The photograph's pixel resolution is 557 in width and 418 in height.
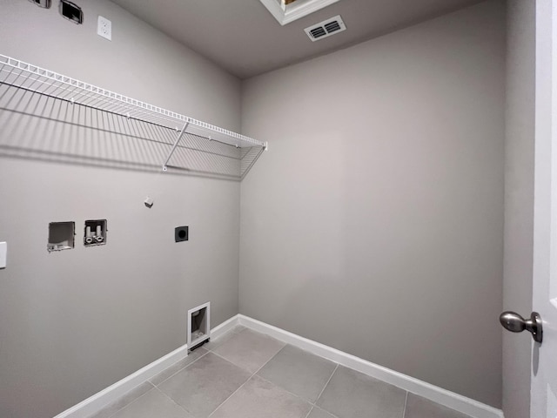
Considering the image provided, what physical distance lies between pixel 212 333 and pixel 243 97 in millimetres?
2300

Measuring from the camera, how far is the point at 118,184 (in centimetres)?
150

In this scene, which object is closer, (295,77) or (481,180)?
(481,180)

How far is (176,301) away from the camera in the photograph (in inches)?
72.3

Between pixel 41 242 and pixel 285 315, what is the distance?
178cm

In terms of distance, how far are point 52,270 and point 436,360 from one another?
233cm

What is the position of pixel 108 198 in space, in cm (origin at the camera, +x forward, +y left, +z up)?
(145, 106, 7)

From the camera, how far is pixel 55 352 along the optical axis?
4.10ft

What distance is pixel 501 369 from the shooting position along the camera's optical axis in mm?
1331

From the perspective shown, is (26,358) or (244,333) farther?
(244,333)

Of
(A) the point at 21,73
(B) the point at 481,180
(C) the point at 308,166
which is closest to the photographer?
(A) the point at 21,73

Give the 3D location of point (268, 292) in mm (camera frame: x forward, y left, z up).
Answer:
(2232, 96, -796)

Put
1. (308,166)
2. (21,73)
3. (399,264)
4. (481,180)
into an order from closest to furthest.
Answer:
(21,73)
(481,180)
(399,264)
(308,166)

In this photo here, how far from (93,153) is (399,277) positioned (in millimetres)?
2112

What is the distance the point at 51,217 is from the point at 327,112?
1925mm

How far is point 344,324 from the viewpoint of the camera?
6.04 ft

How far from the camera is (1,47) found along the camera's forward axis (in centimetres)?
107

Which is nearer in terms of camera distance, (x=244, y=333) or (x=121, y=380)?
(x=121, y=380)

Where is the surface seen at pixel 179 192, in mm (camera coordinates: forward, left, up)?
(1853, 785, 128)

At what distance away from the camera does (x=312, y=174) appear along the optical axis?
197 cm

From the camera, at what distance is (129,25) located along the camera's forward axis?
4.98 ft

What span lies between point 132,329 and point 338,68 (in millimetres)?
2443

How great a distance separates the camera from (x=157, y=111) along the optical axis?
1406mm
